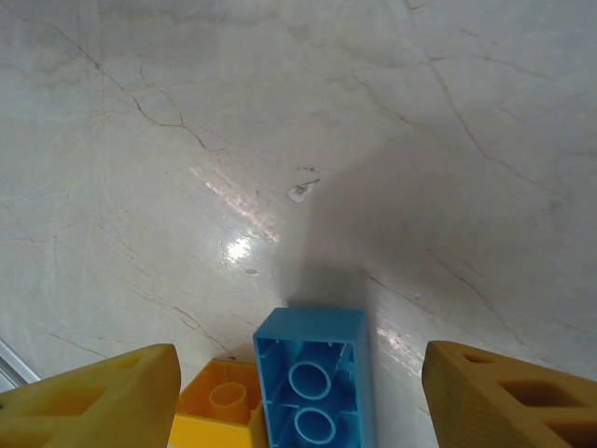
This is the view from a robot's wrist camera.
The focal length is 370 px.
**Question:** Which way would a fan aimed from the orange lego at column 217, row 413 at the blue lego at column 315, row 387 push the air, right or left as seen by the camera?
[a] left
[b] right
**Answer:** b

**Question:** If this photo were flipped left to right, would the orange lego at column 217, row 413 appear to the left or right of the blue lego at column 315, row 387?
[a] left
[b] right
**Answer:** b

